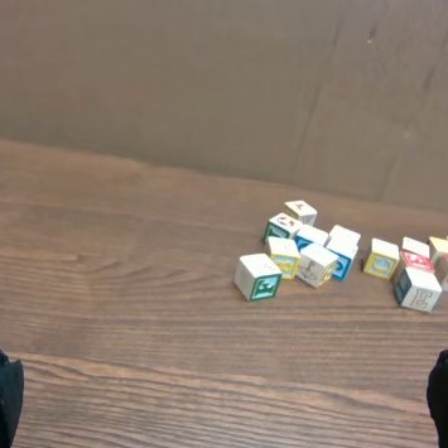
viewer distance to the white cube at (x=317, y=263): 15.9 inches
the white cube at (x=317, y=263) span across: 1.4 inches
